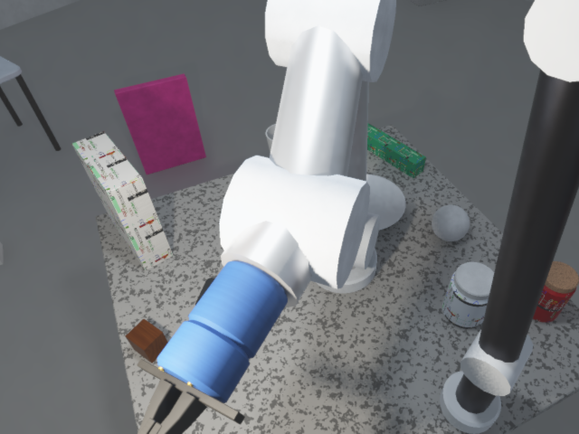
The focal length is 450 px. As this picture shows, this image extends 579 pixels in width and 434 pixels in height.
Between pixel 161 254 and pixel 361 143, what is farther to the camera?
pixel 161 254

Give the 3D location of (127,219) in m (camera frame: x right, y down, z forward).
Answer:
(-0.279, 0.004, 0.799)

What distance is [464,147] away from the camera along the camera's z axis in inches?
90.38

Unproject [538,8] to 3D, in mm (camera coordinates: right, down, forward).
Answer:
(155, -130, 270)

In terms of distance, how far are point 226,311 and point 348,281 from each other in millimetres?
490

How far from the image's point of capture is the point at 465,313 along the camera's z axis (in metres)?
0.726

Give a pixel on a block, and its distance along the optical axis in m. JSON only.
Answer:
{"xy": [147, 340], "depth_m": 0.743}

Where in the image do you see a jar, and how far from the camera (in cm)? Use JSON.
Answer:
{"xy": [468, 295], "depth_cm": 69.8}

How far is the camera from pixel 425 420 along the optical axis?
26.23 inches

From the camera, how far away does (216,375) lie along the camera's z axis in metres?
0.326

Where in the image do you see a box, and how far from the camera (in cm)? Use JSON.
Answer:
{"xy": [124, 198], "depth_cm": 77.1}

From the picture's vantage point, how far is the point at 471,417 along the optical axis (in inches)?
24.85

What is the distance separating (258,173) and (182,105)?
1.833 meters

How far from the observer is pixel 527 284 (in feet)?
1.389

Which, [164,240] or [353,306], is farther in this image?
[164,240]

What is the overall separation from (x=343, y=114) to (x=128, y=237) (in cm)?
54.8

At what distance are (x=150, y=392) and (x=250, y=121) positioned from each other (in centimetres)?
200.0

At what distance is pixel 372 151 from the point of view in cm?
110.2

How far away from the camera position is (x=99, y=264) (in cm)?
191.4
